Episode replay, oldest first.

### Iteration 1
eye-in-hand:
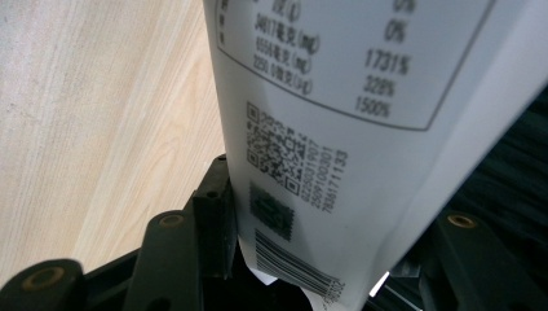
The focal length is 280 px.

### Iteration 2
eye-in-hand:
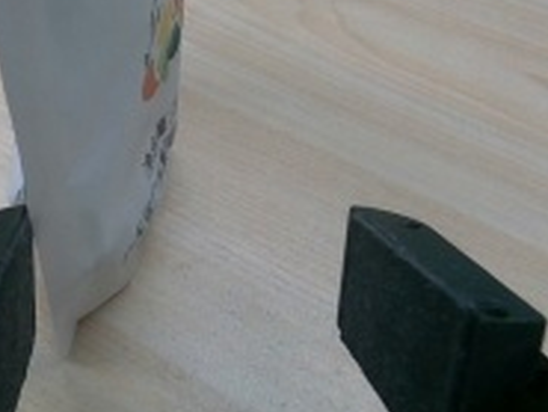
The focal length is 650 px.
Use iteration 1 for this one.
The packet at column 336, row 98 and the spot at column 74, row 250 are 28 centimetres apart.
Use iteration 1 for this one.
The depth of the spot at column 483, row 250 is 6 centimetres.
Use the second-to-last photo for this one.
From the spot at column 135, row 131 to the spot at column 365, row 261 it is 21 centimetres.
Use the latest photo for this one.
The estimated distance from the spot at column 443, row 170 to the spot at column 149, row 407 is 11 centimetres.
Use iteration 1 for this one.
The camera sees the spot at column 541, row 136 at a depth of 168 centimetres.
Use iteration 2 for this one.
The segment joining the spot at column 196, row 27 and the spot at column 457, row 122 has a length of 9 centimetres.
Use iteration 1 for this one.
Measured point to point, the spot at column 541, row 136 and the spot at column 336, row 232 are 228 centimetres apart.
